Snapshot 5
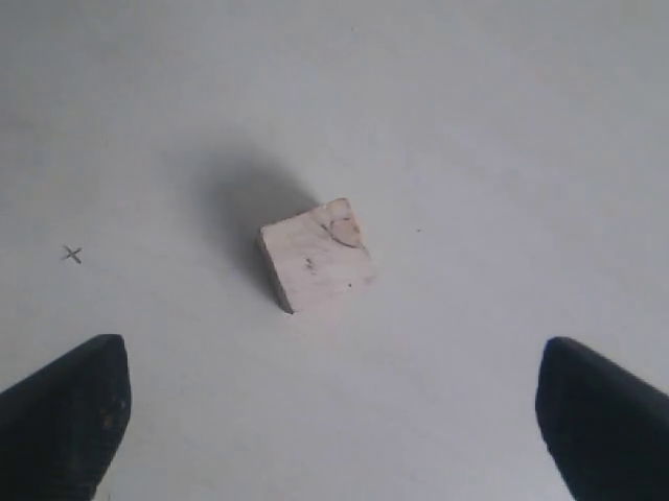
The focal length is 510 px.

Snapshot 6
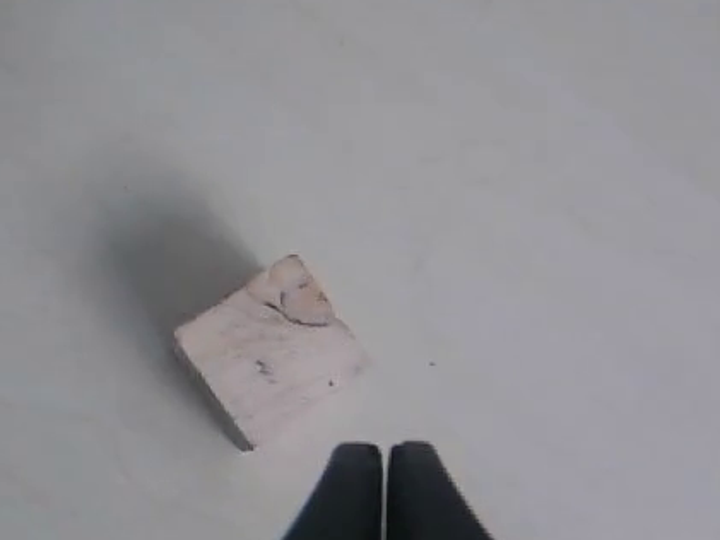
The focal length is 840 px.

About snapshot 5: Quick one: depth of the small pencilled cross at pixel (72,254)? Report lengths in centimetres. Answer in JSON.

{"answer_cm": 23.2}

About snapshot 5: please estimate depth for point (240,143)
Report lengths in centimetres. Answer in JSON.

{"answer_cm": 25.5}

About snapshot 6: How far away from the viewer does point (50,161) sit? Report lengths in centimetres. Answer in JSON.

{"answer_cm": 25.9}

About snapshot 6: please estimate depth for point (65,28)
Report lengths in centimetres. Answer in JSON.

{"answer_cm": 26.8}

